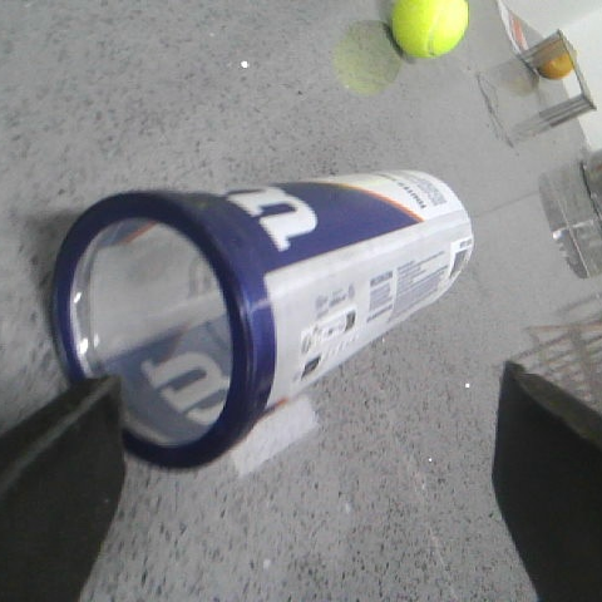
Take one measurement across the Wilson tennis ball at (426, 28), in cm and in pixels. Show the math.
Physical size ~ 6.3 cm
Opposite edges: (393, 28), (465, 28)
Size in pixels = 465 - 393 = 72 px
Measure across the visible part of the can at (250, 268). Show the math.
Physical size ~ 7.0 cm
Opposite edges: (196, 193), (325, 373)
Size in pixels = sqrt((325 - 196)**2 + (373 - 193)**2) = 221 px
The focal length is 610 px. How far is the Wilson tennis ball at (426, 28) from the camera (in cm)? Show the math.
Depth = focal length * physical size / size in pixels = 610 * 6.3 / 72 = 53.4 cm
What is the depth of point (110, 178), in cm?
23.4
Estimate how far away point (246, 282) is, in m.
0.158
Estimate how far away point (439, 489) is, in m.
0.351
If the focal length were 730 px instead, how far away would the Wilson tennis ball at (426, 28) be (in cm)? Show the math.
Depth = focal length * physical size / size in pixels = 730 * 6.3 / 72 = 63.9 cm
